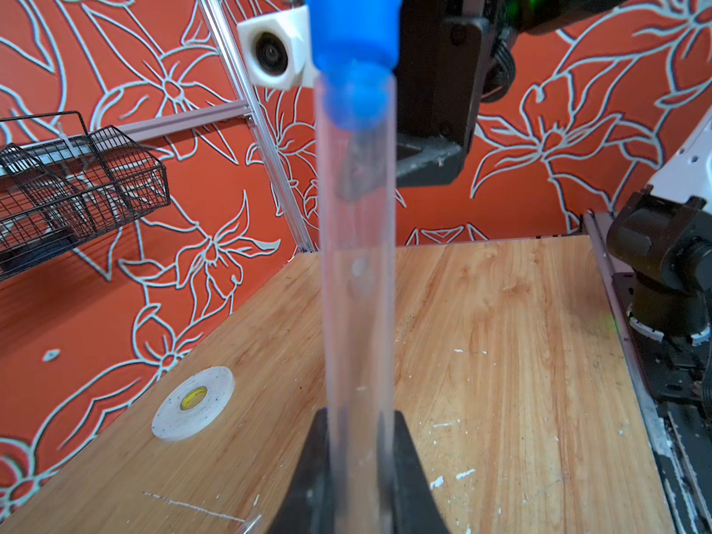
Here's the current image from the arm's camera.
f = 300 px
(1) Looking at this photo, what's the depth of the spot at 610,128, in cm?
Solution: Maybe 51 centimetres.
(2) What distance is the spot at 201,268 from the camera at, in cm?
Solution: I'd estimate 70 centimetres.
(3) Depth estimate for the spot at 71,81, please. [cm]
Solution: It's roughly 51 centimetres from the lens.
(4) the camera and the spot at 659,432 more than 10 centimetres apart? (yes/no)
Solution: yes
